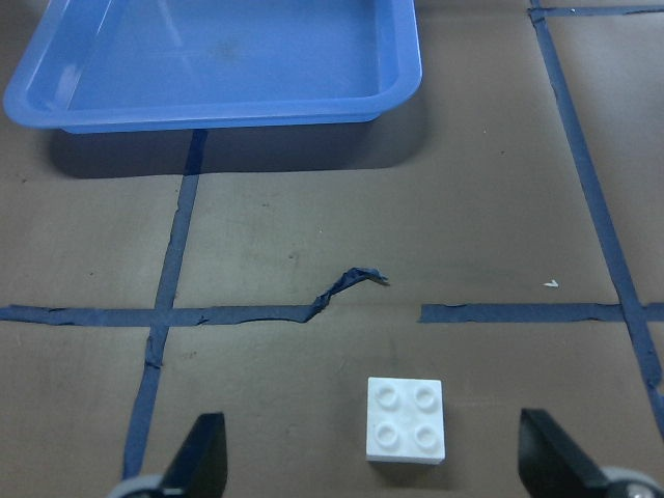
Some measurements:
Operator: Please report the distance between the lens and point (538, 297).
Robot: About 246 mm.
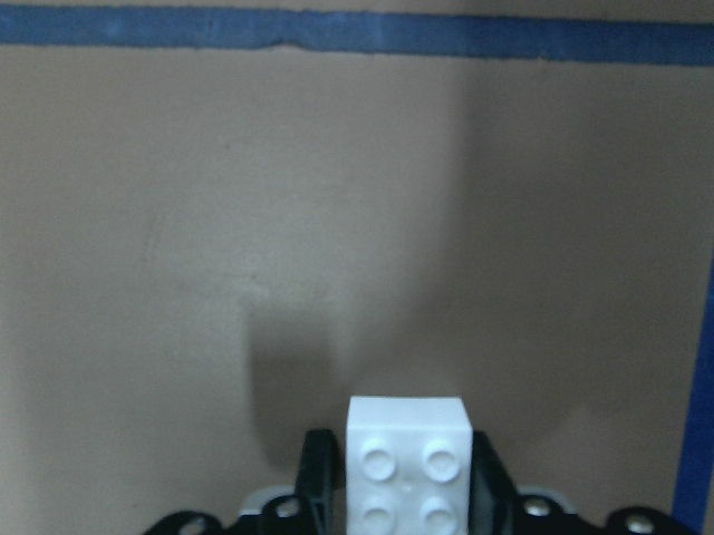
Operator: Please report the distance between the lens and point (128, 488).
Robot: About 167 mm.
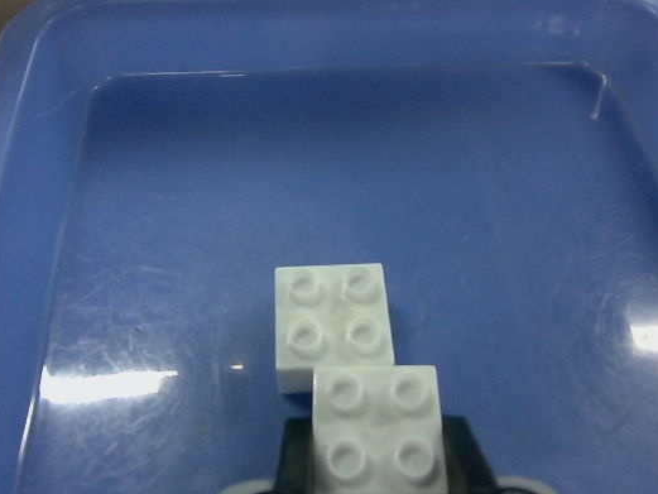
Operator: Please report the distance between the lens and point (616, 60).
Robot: About 247 mm.
